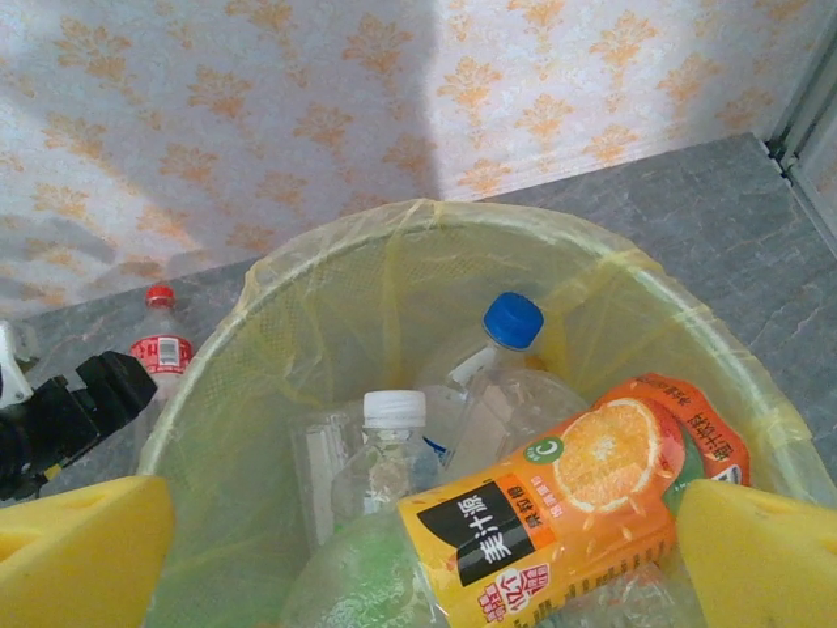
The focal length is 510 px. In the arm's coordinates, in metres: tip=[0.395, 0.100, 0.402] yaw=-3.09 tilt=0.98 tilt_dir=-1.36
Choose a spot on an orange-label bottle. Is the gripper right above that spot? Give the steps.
Orange-label bottle: pixel (515, 539)
Where the gripper would land: (488, 542)
Offset right in the image ≈ 0.009 m
Offset up in the image ≈ 0.002 m
Image right, in the arm's axes = (cos(yaw), sin(yaw)) = (cos(-3.09), sin(-3.09)) = (-0.999, -0.052)
Image up, in the arm's axes = (-sin(yaw), cos(yaw)) = (0.052, -0.999)
Move = offset right × image right + offset up × image up = 0.009 × (-0.999, -0.052) + 0.002 × (0.052, -0.999) = (-0.009, -0.002) m
Goal = tip + move = (0.395, 0.100) + (-0.009, -0.002) = (0.386, 0.098) m
Distance to move = √((-0.009)² + (-0.002)²) = 0.009 m
Lined up (within 0.02 m)? 0.009 < 0.02, so yes
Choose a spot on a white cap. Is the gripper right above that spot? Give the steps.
White cap: pixel (387, 408)
Where the gripper would land: (488, 542)
Offset right in the image ≈ -0.054 m
Offset up in the image ≈ 0.068 m
Image right, in the arm's axes = (cos(yaw), sin(yaw)) = (cos(-3.09), sin(-3.09)) = (-0.999, -0.052)
Image up, in the arm's axes = (-sin(yaw), cos(yaw)) = (0.052, -0.999)
Move = offset right × image right + offset up × image up = -0.054 × (-0.999, -0.052) + 0.068 × (0.052, -0.999) = (0.057, -0.065) m
Goal = tip + move = (0.395, 0.100) + (0.057, -0.065) = (0.452, 0.035) m
Distance to move = √(0.057² + (-0.065)²) = 0.086 m
Lined up (within 0.02 m)? 0.086 ≥ 0.02, so no
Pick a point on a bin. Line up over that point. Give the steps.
Bin: pixel (338, 317)
Where the gripper would land: (488, 542)
Offset right in the image ≈ -0.082 m
Offset up in the image ≈ 0.121 m
Image right, in the arm's axes = (cos(yaw), sin(yaw)) = (cos(-3.09), sin(-3.09)) = (-0.999, -0.052)
Image up, in the arm's axes = (-sin(yaw), cos(yaw)) = (0.052, -0.999)
Move = offset right × image right + offset up × image up = -0.082 × (-0.999, -0.052) + 0.121 × (0.052, -0.999) = (0.088, -0.117) m
Goal = tip + move = (0.395, 0.100) + (0.088, -0.117) = (0.483, -0.017) m
Distance to move = √(0.088² + (-0.117)²) = 0.146 m
Already lined up (within 0.02 m)? 0.146 ≥ 0.02, so no
